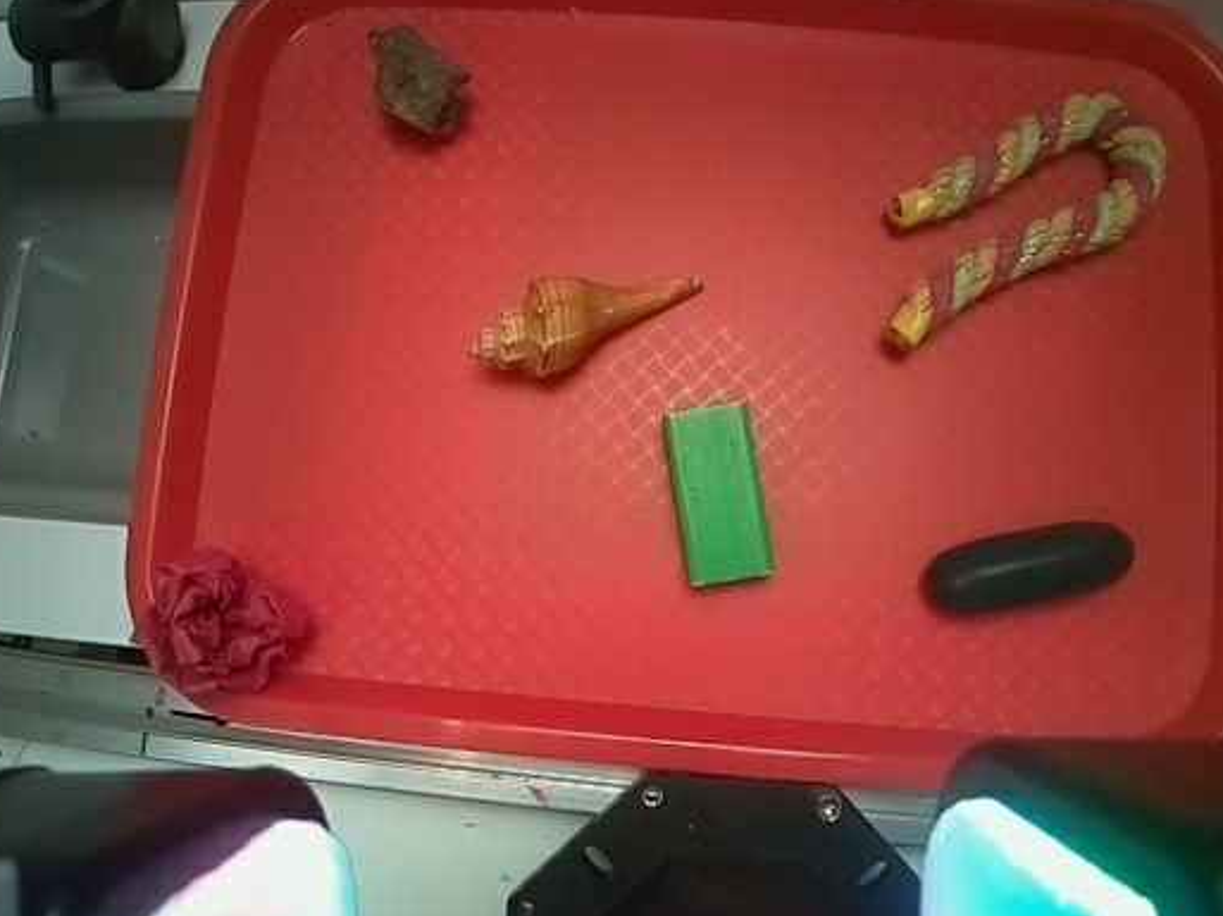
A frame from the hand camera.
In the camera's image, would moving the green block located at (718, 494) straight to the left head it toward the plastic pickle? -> No
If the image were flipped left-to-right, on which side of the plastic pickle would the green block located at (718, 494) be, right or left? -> Right
